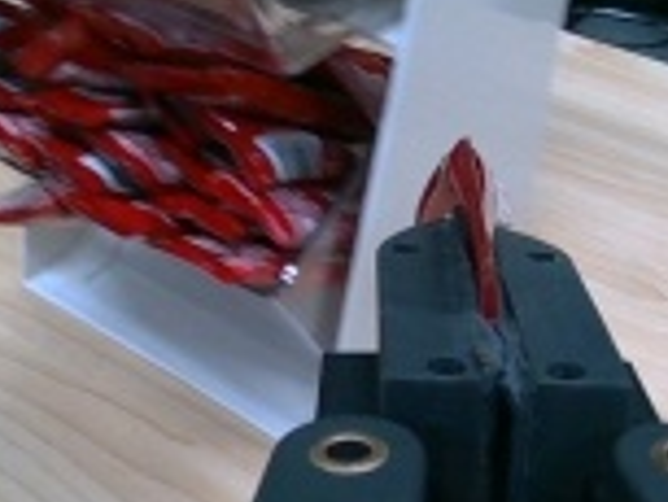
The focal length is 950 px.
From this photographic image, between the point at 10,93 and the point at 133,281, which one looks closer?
the point at 10,93

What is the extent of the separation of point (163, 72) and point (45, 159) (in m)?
0.04

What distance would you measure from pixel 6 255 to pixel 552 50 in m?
0.21

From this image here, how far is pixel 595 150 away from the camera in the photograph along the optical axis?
42.3 centimetres

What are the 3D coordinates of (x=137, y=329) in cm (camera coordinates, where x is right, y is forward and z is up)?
(-6.7, 33.1, -2.7)

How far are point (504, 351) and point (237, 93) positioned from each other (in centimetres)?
15.6

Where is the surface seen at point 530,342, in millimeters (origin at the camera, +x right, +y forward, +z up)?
(18, 84, -8)

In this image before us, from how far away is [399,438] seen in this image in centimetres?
7.5

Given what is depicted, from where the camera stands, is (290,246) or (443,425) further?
(290,246)

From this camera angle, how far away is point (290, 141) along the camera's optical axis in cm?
24.6

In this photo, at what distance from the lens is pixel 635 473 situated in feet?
0.23

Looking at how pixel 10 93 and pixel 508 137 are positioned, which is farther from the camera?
pixel 508 137

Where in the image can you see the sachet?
(469, 216)

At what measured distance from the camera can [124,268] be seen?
0.35 meters

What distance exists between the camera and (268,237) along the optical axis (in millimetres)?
239

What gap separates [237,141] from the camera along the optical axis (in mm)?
236

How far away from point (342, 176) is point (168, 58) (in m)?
0.05

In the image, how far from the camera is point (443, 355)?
0.08m
